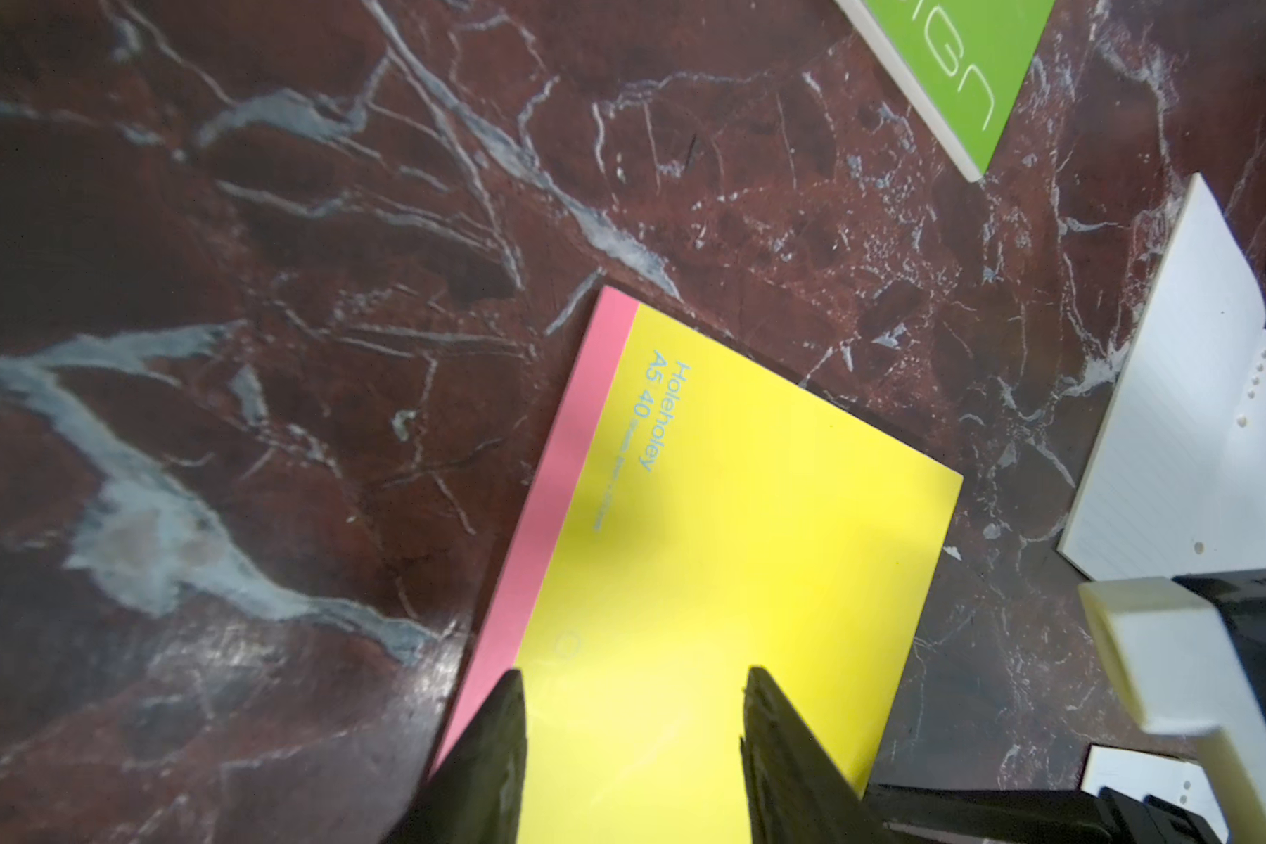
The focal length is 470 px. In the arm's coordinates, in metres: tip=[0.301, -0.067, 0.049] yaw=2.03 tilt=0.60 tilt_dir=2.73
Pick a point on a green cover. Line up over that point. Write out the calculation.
Green cover: at (960, 42)
Going straight down, the gripper lands at: (575, 613)
Offset right in the image ≈ 0.138 m
Offset up in the image ≈ 0.163 m
Image right, in the arm's axes = (cos(yaw), sin(yaw)) = (cos(2.03), sin(2.03)) = (-0.443, 0.896)
Image up, in the arm's axes = (-sin(yaw), cos(yaw)) = (-0.896, -0.443)
Move = offset right × image right + offset up × image up = 0.138 × (-0.443, 0.896) + 0.163 × (-0.896, -0.443) = (-0.207, 0.051) m
Goal = tip + move = (0.301, -0.067) + (-0.207, 0.051) = (0.094, -0.016) m
Length of the move = √((-0.207)² + 0.051²) = 0.213 m
Lined up before moving (within 0.02 m)? 0.213 ≥ 0.02, so no
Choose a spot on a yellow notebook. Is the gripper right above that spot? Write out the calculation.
Yellow notebook: at (730, 537)
Going straight down, the gripper lands at: (575, 613)
Offset right in the image ≈ 0.050 m
Offset up in the image ≈ 0.012 m
Image right, in the arm's axes = (cos(yaw), sin(yaw)) = (cos(2.03), sin(2.03)) = (-0.443, 0.896)
Image up, in the arm's axes = (-sin(yaw), cos(yaw)) = (-0.896, -0.443)
Move = offset right × image right + offset up × image up = 0.050 × (-0.443, 0.896) + 0.012 × (-0.896, -0.443) = (-0.033, 0.039) m
Goal = tip + move = (0.301, -0.067) + (-0.033, 0.039) = (0.268, -0.028) m
Length of the move = √((-0.033)² + 0.039²) = 0.051 m
Lined up (within 0.02 m)? 0.051 ≥ 0.02, so no
